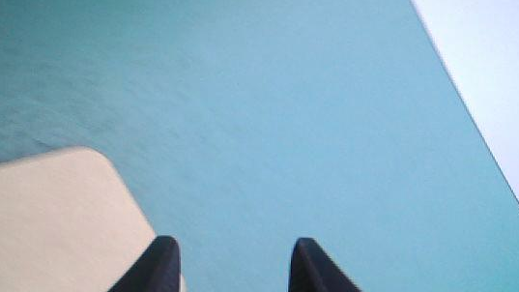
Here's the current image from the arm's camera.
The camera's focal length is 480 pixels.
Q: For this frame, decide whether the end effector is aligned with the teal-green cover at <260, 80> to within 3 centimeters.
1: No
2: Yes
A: 2
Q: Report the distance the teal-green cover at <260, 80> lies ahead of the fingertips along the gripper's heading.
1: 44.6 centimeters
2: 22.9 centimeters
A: 2
